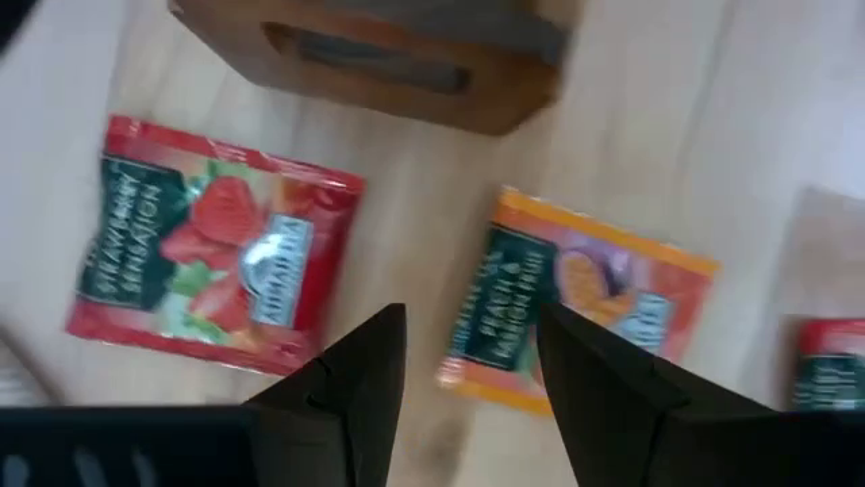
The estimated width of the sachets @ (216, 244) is 0.07 m.
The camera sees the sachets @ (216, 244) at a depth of 0.13 m.
